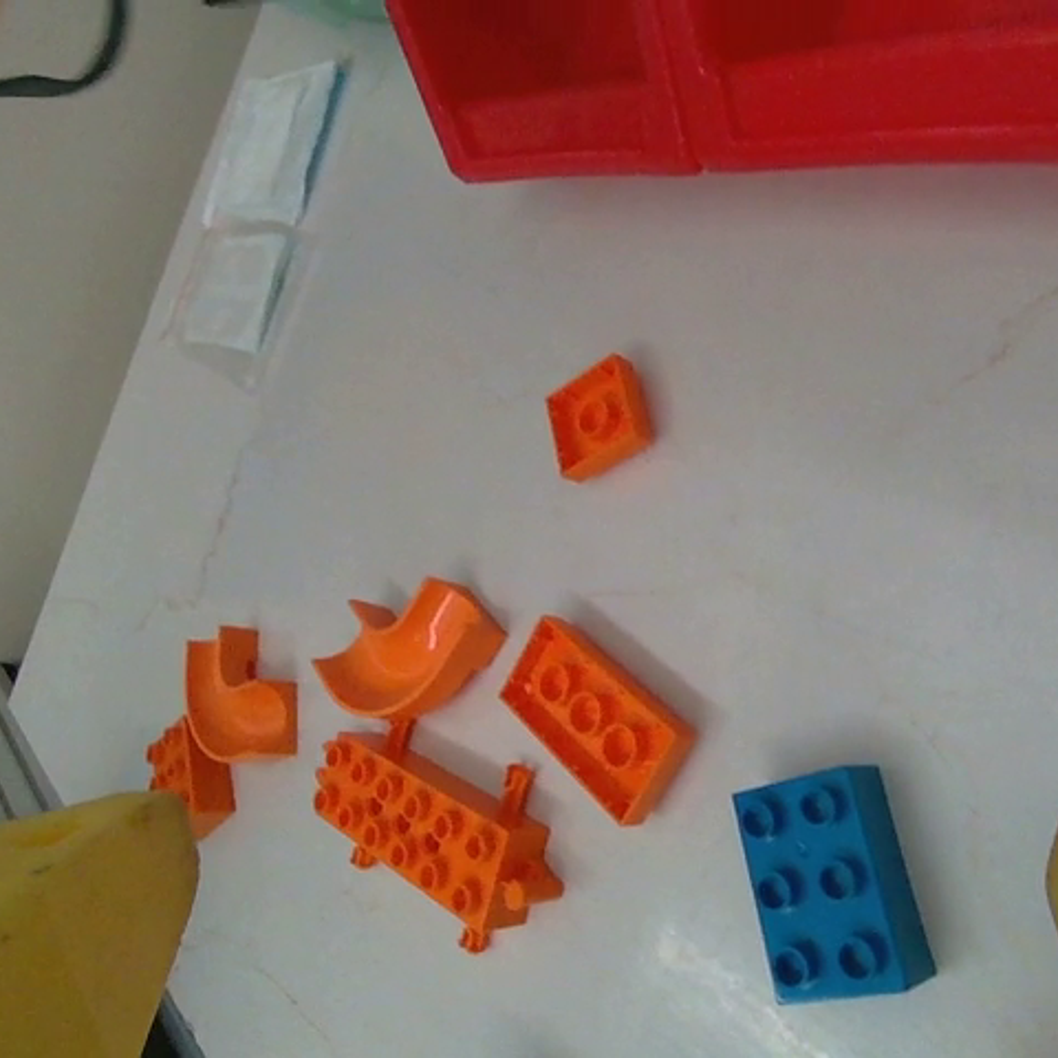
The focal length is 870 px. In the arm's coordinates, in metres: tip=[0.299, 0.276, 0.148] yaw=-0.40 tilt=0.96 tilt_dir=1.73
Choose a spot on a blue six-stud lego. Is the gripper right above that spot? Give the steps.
Blue six-stud lego: pixel (829, 882)
Spot straight below the gripper: (980, 816)
Error right in the image ≈ -0.029 m
Error up in the image ≈ -0.014 m
Image right, in the arm's axes = (cos(yaw), sin(yaw)) = (cos(-0.40), sin(-0.40)) = (0.921, -0.389)
Image up, in the arm's axes = (-sin(yaw), cos(yaw)) = (0.389, 0.921)
Move = error right · image right + error up · image up = -0.029 · (0.921, -0.389) + (-0.014) · (0.389, 0.921) = (-0.032, -0.002) m
New position = tip + move = (0.299, 0.276) + (-0.032, -0.002) = (0.267, 0.274) m
Distance to move = √((-0.032)² + (-0.002)²) = 0.032 m
Lined up (within 0.02 m)? 0.032 ≥ 0.02, so no
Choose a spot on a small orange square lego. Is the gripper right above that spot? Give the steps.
Small orange square lego: pixel (600, 415)
Spot straight below the gripper: (980, 816)
Error right in the image ≈ -0.102 m
Error up in the image ≈ 0.124 m
Image right, in the arm's axes = (cos(yaw), sin(yaw)) = (cos(-0.40), sin(-0.40)) = (0.921, -0.389)
Image up, in the arm's axes = (-sin(yaw), cos(yaw)) = (0.389, 0.921)
Move = error right · image right + error up · image up = -0.102 · (0.921, -0.389) + 0.124 · (0.389, 0.921) = (-0.046, 0.154) m
New position = tip + move = (0.299, 0.276) + (-0.046, 0.154) = (0.253, 0.430) m
Distance to move = √((-0.046)² + 0.154²) = 0.161 m
Lined up (within 0.02 m)? 0.161 ≥ 0.02, so no
